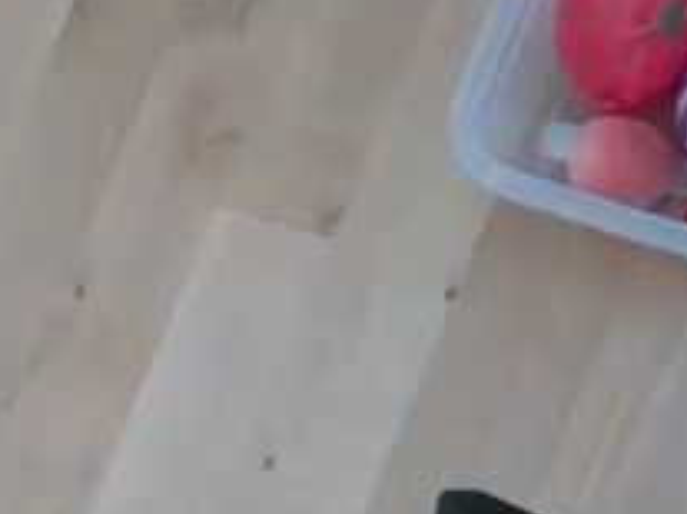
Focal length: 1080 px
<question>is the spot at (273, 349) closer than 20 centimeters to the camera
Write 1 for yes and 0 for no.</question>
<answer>0</answer>
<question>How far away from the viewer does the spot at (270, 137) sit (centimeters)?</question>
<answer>40.9</answer>
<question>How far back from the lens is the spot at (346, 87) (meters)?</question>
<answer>0.409</answer>
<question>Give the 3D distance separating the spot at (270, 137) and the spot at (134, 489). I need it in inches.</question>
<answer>5.5</answer>
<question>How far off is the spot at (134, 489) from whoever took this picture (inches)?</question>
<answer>15.0</answer>
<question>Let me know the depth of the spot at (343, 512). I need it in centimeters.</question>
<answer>36.7</answer>
